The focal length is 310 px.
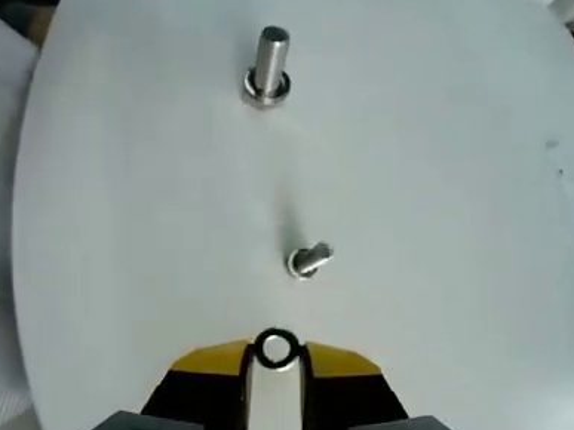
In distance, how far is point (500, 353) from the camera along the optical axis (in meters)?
0.215

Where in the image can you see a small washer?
(263,349)

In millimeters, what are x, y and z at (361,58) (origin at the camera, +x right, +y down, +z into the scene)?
(73, -148, 268)

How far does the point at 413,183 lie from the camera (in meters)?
0.239

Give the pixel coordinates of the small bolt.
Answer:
[307,261]

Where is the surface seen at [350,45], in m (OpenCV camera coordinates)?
(0.065, -0.164, 0.271)

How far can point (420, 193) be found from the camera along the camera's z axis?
0.779ft

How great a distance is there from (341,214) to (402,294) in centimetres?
7.4

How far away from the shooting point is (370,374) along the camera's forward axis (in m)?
0.083

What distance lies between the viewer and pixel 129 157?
0.204 m

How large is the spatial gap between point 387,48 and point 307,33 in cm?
8.6

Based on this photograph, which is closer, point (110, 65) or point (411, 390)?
point (411, 390)

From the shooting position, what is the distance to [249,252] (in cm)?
20.2

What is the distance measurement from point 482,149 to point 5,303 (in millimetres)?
449

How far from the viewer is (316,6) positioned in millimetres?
281

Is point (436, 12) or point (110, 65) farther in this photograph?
point (436, 12)

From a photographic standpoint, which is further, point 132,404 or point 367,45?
point 367,45

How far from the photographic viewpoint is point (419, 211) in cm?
23.3

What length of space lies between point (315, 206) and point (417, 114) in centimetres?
13.8
